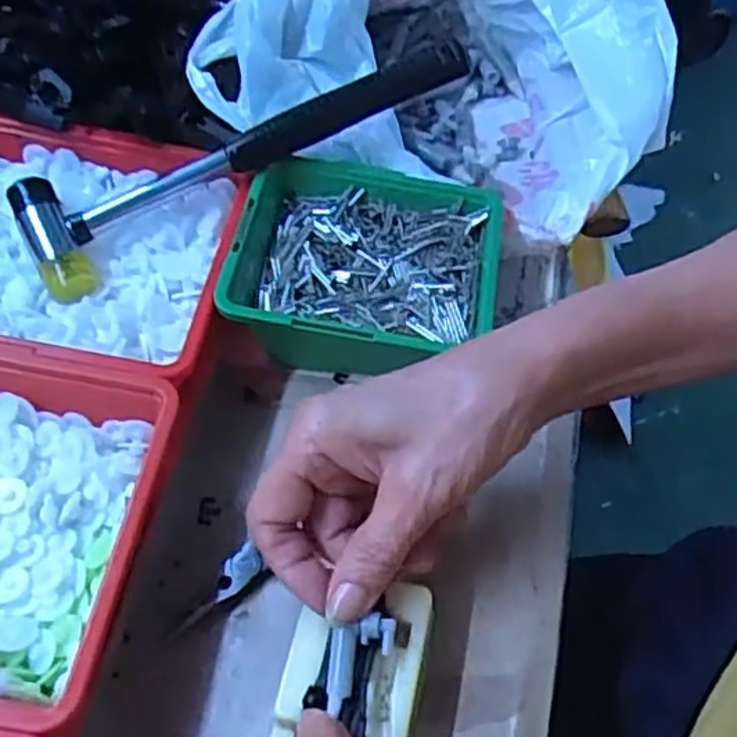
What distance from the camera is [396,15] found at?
1.775 ft

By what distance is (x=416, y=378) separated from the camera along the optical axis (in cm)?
29.5

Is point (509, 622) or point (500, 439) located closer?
point (500, 439)

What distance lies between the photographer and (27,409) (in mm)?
357

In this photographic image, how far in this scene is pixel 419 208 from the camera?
16.91 inches

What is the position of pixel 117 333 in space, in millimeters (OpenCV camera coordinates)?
(-118, -17, 388)

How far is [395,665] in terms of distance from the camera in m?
0.30

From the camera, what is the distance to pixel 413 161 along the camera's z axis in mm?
444

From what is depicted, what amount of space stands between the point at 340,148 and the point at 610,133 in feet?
0.47

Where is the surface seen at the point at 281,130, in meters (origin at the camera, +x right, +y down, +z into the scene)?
(-0.043, -0.118, 0.415)

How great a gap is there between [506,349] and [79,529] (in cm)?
19.2

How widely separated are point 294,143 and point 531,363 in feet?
0.64

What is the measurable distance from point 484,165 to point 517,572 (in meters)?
0.26

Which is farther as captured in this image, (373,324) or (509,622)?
(373,324)

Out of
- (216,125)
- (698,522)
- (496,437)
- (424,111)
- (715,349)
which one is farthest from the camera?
(698,522)

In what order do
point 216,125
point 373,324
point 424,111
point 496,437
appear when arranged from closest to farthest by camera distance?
point 496,437
point 373,324
point 216,125
point 424,111

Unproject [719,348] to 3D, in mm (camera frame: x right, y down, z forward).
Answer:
(139, -8, 331)

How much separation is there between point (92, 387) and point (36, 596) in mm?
87

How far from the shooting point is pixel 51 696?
1.004 ft

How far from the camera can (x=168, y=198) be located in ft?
1.38

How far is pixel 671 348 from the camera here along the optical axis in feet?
1.06

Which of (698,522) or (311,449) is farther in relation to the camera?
(698,522)

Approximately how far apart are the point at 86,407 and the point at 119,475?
0.04 m
